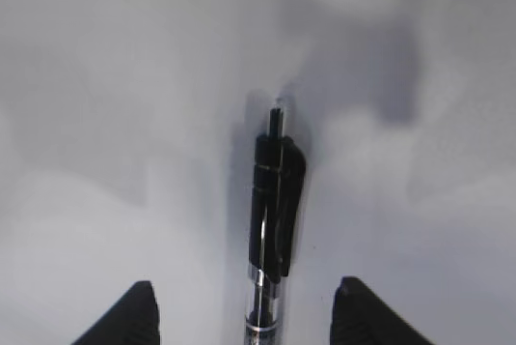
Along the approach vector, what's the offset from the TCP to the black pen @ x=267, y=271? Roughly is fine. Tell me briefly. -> Close to 31mm.
